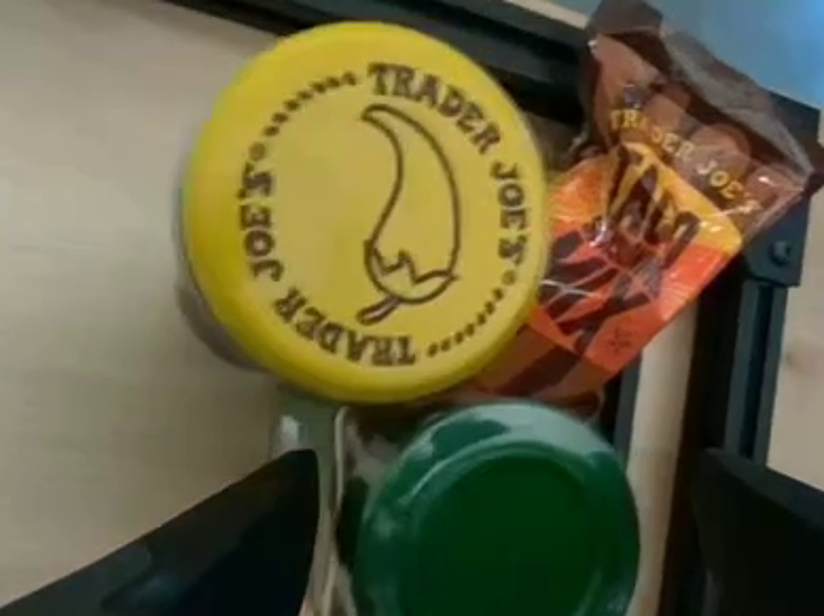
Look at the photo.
To swap the yellow-lidded jar at pixel (363, 206) and the red-orange packet at pixel (661, 187), which way should someone at the camera slide the yellow-lidded jar at pixel (363, 206), right or left?
[A] left
[B] right
Answer:
[B] right
Would lifting the red-orange packet at pixel (661, 187) straight up in the picture leave it on the left side of the image?
[A] yes
[B] no
Answer:
[B] no
To stop the black frame rail at pixel (729, 409) from being pushed sideways into the yellow-lidded jar at pixel (363, 206), which side of the black frame rail at pixel (729, 409) should a stopper go on, right or left, as the camera sees it?
[A] left
[B] right
Answer:
[A] left
If the gripper always grabs whichever remaining object is closest to the camera, would it grab the yellow-lidded jar at pixel (363, 206) later than the red-orange packet at pixel (661, 187)?
[A] yes
[B] no
Answer:
[B] no
After rotating this photo by 360 degrees, is the black frame rail at pixel (729, 409) to the right or left of the green-lidded jar at pixel (496, 549)?
[A] left
[B] right
Answer:
[B] right
If a sensor reports each object's distance from the lens in meters, which reading would be lower, the yellow-lidded jar at pixel (363, 206) or the black frame rail at pixel (729, 409)?
[A] the yellow-lidded jar
[B] the black frame rail
Answer:
[A] the yellow-lidded jar
